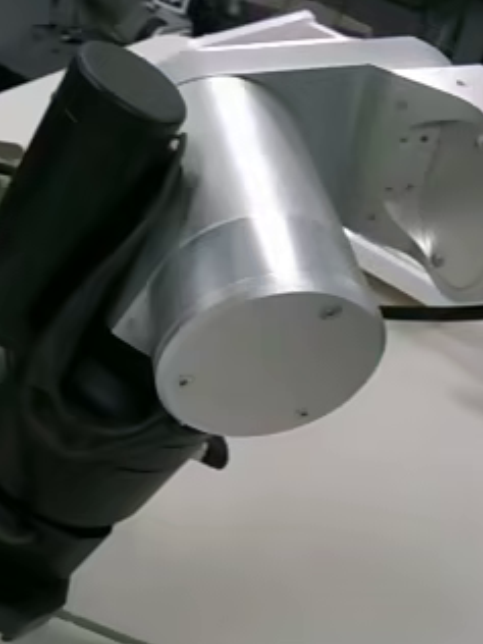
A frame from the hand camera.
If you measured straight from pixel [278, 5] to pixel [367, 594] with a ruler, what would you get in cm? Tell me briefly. Roughly 369.0 centimeters.
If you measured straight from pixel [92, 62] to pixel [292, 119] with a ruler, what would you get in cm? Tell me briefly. Roughly 8.0 centimeters.
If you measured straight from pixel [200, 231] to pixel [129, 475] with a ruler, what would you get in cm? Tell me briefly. Roughly 10.0 centimeters.
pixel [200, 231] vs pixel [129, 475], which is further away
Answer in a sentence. Pixel [129, 475] lies farther out.
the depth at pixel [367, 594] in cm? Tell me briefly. 47.7 centimeters.
